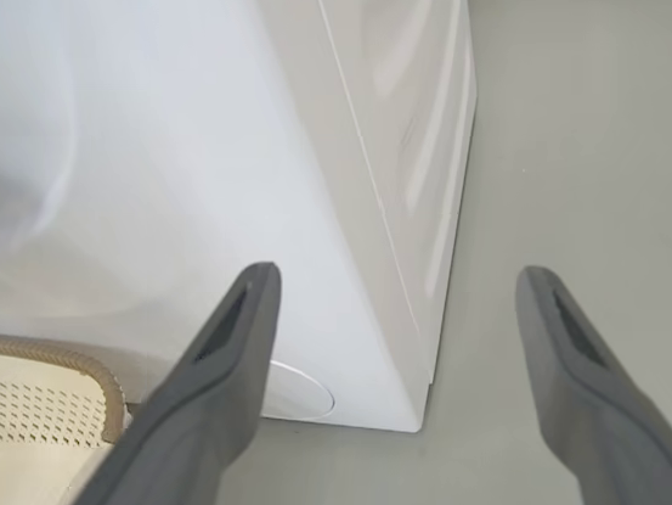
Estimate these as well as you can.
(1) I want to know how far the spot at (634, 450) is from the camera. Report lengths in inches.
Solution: It's 2.6 inches away.
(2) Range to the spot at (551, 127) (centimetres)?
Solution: That's 59.9 centimetres.
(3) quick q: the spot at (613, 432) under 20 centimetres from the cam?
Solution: yep
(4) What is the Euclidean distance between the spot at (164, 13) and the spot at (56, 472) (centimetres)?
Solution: About 46.4 centimetres, straight-line.
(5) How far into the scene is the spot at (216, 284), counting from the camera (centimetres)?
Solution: Maybe 32.0 centimetres.
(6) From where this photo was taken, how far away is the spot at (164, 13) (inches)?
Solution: About 7.4 inches from the camera.
